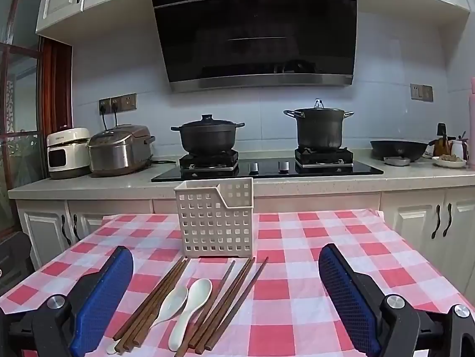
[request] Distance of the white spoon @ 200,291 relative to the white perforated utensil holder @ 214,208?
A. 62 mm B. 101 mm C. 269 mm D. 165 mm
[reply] D
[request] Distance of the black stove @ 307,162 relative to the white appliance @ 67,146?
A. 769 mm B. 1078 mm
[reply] B
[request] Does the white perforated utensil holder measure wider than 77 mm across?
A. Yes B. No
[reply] A
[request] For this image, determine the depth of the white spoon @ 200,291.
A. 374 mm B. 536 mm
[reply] A
